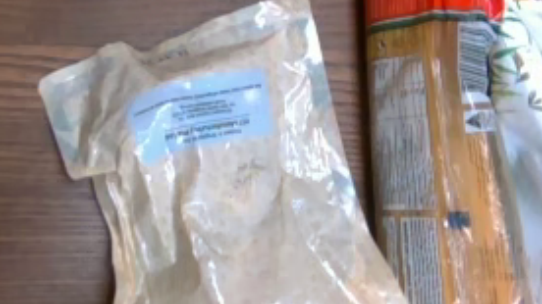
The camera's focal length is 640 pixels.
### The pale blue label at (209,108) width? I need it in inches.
1.3 inches

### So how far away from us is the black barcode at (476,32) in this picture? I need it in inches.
12.3 inches

